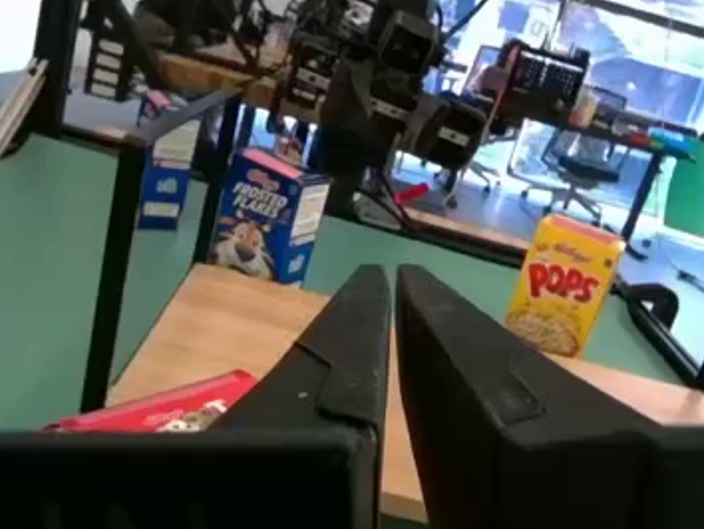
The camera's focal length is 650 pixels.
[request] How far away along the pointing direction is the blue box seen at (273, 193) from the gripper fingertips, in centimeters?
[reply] I'd say 37 centimeters.
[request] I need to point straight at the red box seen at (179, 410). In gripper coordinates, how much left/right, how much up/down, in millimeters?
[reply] Move the gripper 61 millimeters left and 78 millimeters down.
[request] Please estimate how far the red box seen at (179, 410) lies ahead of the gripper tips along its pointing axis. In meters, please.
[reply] The red box seen at (179, 410): 0.07 meters.
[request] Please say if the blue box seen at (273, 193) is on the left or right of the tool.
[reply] I'd say left.
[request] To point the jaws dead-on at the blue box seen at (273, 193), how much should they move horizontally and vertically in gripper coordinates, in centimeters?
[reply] Shift 7 centimeters left and 12 centimeters down.
